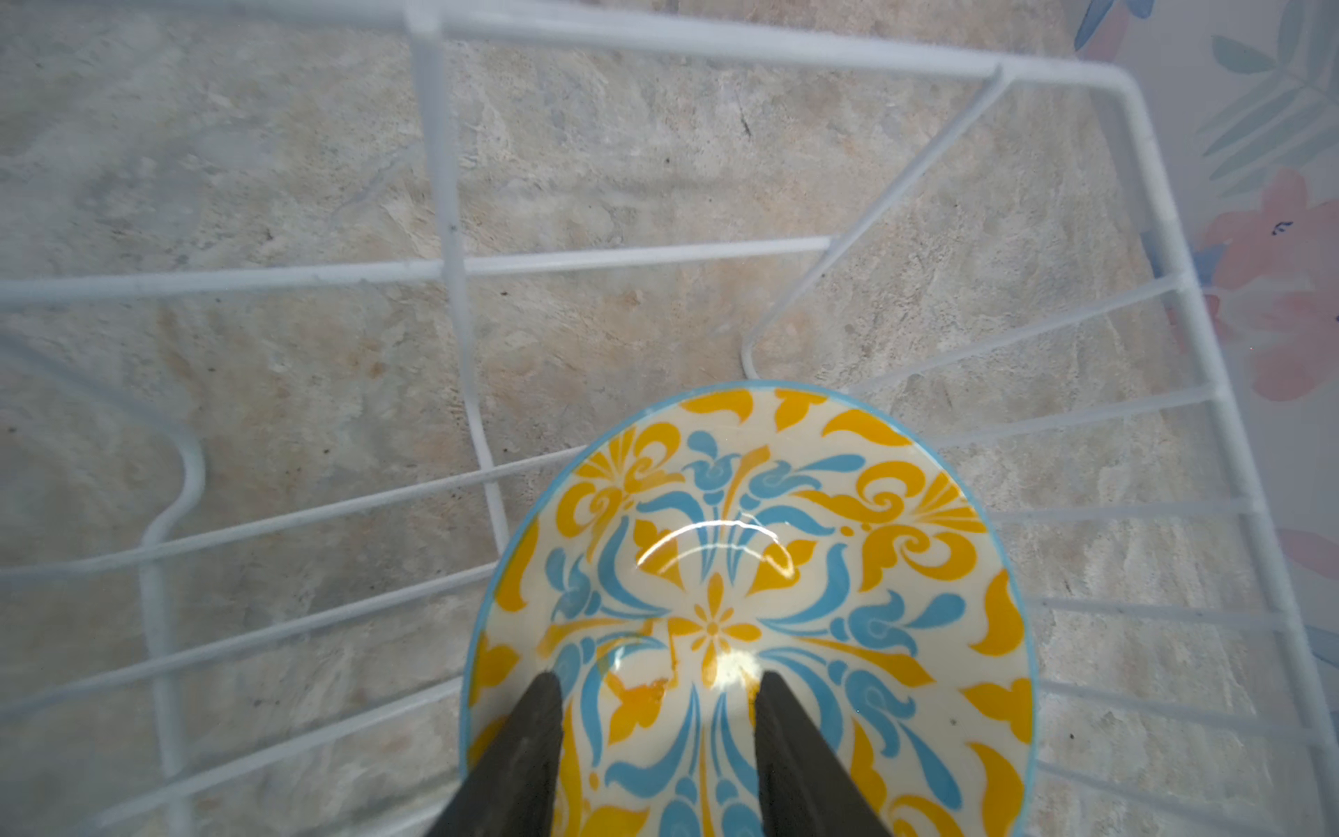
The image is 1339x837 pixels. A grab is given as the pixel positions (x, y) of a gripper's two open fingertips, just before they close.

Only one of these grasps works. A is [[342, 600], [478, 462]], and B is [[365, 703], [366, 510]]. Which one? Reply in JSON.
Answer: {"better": "B", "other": "finger_hits_object"}

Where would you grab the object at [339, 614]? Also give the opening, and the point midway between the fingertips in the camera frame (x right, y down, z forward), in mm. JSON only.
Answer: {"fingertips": [[315, 562], [330, 661]], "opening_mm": 26, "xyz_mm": [-96, 48, 133]}

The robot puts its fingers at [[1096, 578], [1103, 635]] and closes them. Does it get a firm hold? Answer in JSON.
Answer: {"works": true}

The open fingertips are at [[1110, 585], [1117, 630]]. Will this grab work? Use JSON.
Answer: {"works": true}

